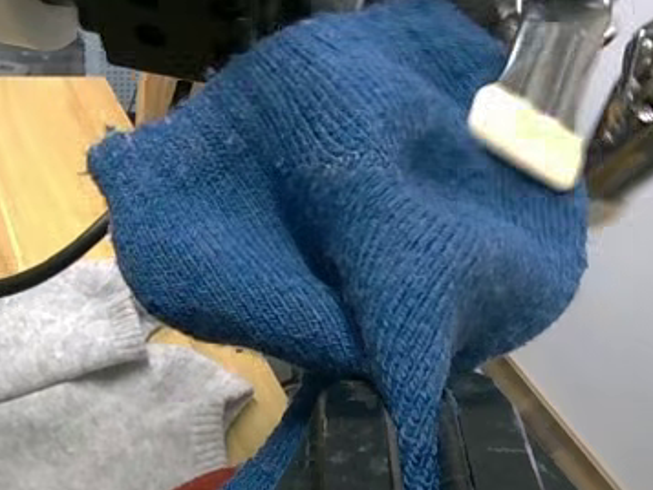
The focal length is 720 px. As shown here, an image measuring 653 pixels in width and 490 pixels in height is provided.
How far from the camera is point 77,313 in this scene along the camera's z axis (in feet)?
1.119

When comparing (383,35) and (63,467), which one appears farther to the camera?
(63,467)

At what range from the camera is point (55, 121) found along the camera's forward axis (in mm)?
486

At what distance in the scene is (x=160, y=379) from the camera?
0.327 m

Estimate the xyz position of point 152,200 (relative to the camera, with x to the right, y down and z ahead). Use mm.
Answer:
(-25, -6, 106)

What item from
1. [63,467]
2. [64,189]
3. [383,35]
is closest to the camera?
[383,35]

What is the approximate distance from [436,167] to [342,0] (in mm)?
48

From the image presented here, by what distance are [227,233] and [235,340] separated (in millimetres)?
15

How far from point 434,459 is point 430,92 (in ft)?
0.187

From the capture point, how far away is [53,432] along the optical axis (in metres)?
0.290

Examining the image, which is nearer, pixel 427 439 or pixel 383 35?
pixel 427 439

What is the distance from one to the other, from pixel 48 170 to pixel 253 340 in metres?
0.379

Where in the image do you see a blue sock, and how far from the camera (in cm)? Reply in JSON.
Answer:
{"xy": [342, 225], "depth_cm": 9.6}

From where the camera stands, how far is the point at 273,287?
9.8cm

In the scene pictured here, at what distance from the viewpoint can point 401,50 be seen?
0.123m

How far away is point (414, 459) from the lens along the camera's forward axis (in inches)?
3.08

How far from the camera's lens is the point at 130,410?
0.310m

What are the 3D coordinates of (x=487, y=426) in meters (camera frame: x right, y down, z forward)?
(0.018, 0.020, 0.077)
